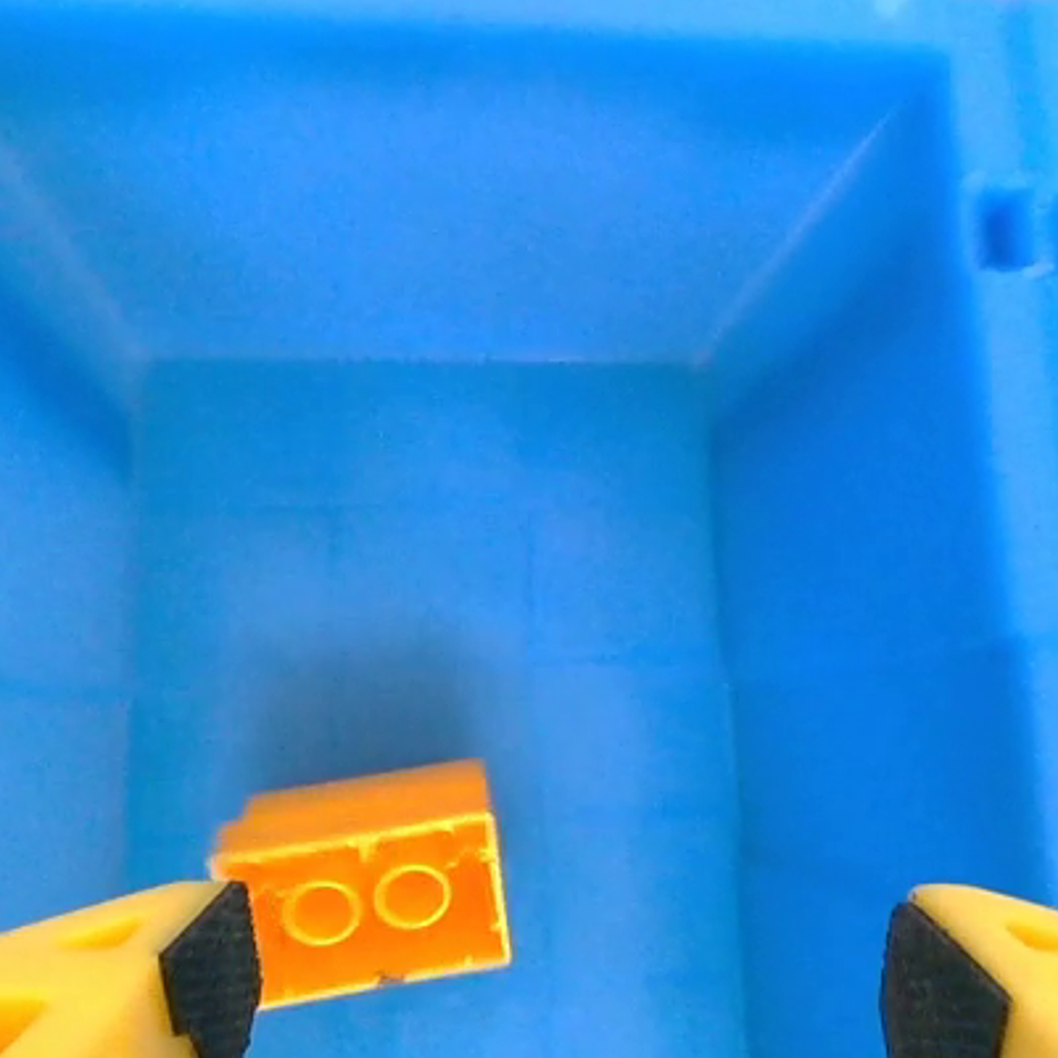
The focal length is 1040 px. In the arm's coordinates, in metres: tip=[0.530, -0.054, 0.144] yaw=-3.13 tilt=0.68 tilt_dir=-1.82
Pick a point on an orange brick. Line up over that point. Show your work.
Orange brick: at (368, 874)
Going straight down, the gripper lands at: (469, 848)
Offset right in the picture ≈ -0.018 m
Offset up in the picture ≈ -0.004 m
Picture right, in the arm's axes = (cos(yaw), sin(yaw)) = (cos(-3.13), sin(-3.13)) = (-1.000, -0.012)
Picture up, in the arm's axes = (-sin(yaw), cos(yaw)) = (0.012, -1.000)
Move = offset right · picture right + offset up · picture up = -0.018 · (-1.000, -0.012) + (-0.004) · (0.012, -1.000) = (0.018, 0.004) m
Target = tip + move = (0.530, -0.054) + (0.018, 0.004) = (0.548, -0.050) m
Length of the move = √(0.018² + 0.004²) = 0.018 m
Already lined up (within 0.02 m)? 0.018 < 0.02, so yes
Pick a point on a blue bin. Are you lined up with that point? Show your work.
Blue bin: at (808, 415)
Going straight down, the gripper lands at: (469, 848)
Offset right in the picture ≈ 0.057 m
Offset up in the picture ≈ 0.074 m
Picture right, in the arm's axes = (cos(yaw), sin(yaw)) = (cos(-3.13), sin(-3.13)) = (-1.000, -0.012)
Picture up, in the arm's axes = (-sin(yaw), cos(yaw)) = (0.012, -1.000)
Move = offset right · picture right + offset up · picture up = 0.057 · (-1.000, -0.012) + 0.074 · (0.012, -1.000) = (-0.056, -0.075) m
Target = tip + move = (0.530, -0.054) + (-0.056, -0.075) = (0.474, -0.129) m
Length of the move = √((-0.056)² + (-0.075)²) = 0.094 m
Lined up (within 0.02 m)? 0.094 ≥ 0.02, so no
